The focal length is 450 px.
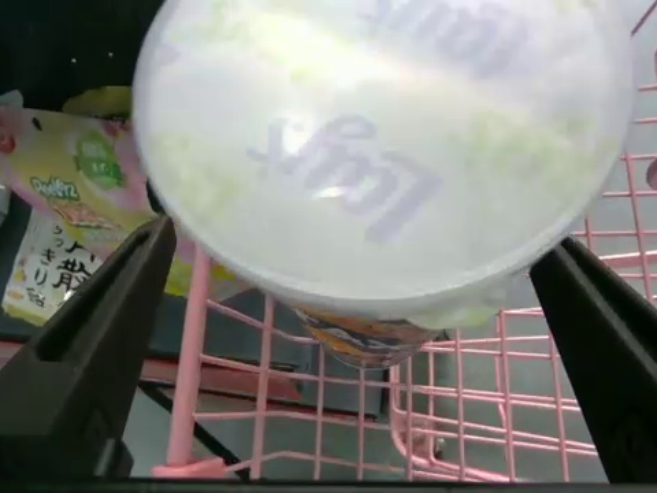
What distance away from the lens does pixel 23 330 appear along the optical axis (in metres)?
0.44

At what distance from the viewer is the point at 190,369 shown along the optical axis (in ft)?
0.50

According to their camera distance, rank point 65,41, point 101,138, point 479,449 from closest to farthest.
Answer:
point 101,138, point 65,41, point 479,449

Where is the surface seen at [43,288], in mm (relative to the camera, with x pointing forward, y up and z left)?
(429, -41, 282)

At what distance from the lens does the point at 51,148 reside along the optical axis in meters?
0.26

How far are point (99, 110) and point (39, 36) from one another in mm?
88

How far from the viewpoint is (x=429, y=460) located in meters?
0.68

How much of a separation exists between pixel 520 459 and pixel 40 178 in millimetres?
755

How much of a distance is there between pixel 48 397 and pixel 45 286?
17.01 inches

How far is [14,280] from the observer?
44.1 centimetres

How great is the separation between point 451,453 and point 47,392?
2.442 ft

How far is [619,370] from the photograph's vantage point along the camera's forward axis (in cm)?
8.4

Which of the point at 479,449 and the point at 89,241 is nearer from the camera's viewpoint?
the point at 89,241

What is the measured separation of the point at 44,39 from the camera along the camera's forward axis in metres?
0.45

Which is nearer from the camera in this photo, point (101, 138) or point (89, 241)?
point (101, 138)

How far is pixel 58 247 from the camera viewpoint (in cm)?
43.6

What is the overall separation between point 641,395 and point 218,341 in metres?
0.35

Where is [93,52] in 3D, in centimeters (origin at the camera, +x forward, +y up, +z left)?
(45.5, 20.2, 24.5)

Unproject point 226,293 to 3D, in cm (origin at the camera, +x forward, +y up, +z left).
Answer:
(38.6, -4.1, 8.9)

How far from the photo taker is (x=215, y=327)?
394mm

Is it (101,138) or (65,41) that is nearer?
(101,138)

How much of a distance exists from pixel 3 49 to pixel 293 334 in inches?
17.41

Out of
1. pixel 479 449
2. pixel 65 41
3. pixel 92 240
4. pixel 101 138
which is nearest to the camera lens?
pixel 101 138
